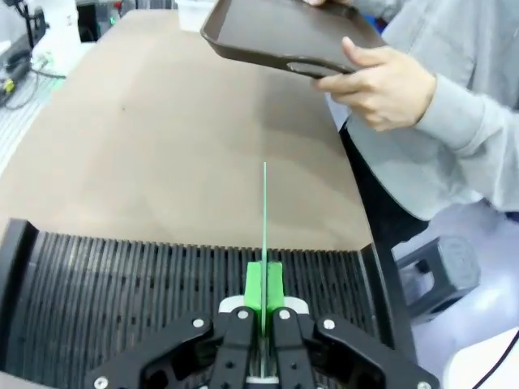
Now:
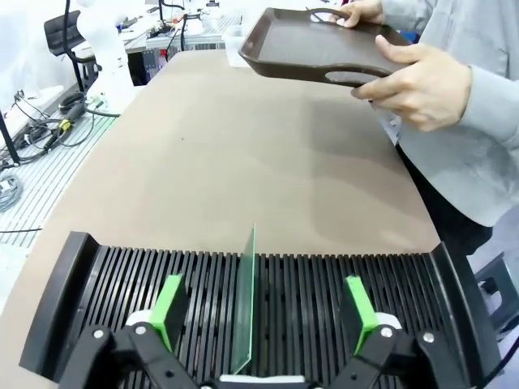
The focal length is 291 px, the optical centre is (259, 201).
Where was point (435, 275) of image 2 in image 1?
[361, 274]
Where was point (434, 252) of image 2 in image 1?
[363, 251]
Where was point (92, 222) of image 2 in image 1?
[31, 206]
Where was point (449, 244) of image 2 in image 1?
[378, 245]
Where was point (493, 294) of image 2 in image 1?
[426, 274]
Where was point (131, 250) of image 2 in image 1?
[68, 236]
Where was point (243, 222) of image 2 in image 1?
[177, 207]
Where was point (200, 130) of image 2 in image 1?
[141, 102]
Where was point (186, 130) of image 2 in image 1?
[127, 102]
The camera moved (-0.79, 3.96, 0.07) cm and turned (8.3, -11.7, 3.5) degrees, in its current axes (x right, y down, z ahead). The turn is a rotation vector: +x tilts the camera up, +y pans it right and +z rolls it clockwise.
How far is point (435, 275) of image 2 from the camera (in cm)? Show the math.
Same point in image 1: (361, 274)
Lens distortion: too large to triangulate
Depth ≈ 28.9 cm
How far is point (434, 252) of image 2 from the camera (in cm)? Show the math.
Same point in image 1: (363, 251)
Lens distortion: too large to triangulate
Depth ≈ 30.7 cm
